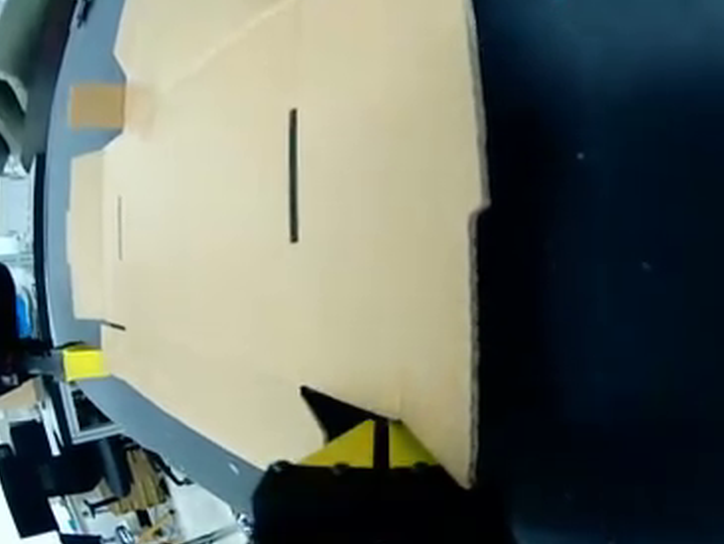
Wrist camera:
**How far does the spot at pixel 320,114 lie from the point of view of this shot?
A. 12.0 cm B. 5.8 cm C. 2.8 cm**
A. 12.0 cm

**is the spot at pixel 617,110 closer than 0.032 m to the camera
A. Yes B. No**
B. No

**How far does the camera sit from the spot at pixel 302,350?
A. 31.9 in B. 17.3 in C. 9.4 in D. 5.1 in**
D. 5.1 in

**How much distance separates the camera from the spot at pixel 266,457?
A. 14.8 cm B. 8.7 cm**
A. 14.8 cm

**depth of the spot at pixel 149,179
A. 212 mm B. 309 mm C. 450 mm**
A. 212 mm

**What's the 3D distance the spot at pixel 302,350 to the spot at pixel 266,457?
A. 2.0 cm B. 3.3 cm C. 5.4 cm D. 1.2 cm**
C. 5.4 cm

